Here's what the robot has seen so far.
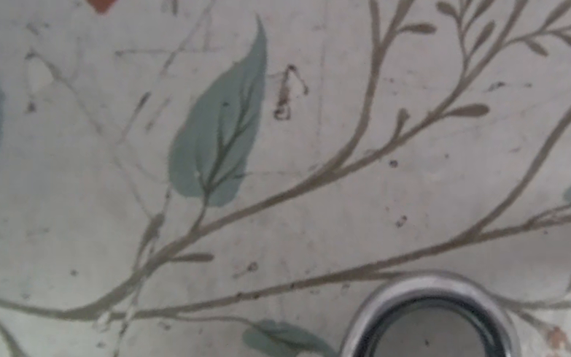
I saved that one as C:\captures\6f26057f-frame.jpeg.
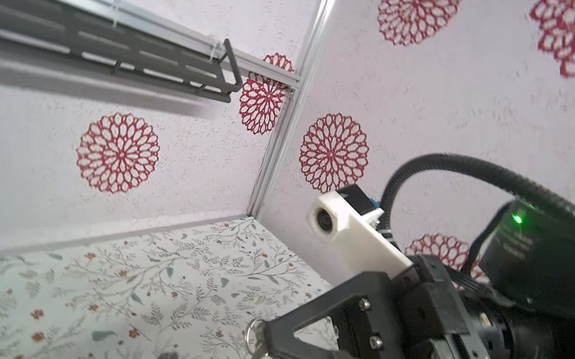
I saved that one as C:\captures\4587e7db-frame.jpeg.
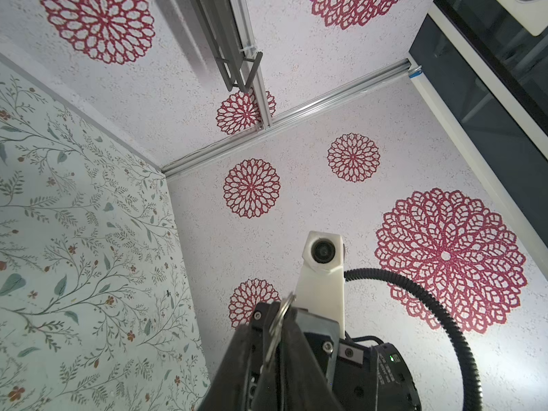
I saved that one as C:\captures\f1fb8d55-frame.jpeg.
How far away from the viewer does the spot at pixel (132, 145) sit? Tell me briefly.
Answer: Roughly 26.9 in from the viewpoint.
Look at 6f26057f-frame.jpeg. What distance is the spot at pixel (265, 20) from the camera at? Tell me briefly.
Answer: Approximately 3.5 in.
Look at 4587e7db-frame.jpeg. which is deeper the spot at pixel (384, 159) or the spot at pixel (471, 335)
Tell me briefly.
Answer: The spot at pixel (384, 159) is deeper.
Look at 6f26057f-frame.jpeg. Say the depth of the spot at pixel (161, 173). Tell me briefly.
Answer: It's 3.7 in away.
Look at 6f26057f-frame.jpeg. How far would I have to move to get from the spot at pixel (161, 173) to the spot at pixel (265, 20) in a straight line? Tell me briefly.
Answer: Around 1.3 in, point to point.
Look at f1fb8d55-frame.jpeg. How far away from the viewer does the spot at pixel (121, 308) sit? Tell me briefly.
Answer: Roughly 16.9 in from the viewpoint.
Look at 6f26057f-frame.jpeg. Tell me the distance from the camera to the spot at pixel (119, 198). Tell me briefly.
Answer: It's roughly 3.8 in from the lens.
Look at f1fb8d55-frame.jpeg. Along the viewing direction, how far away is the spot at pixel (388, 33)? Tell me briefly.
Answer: About 26.3 in.
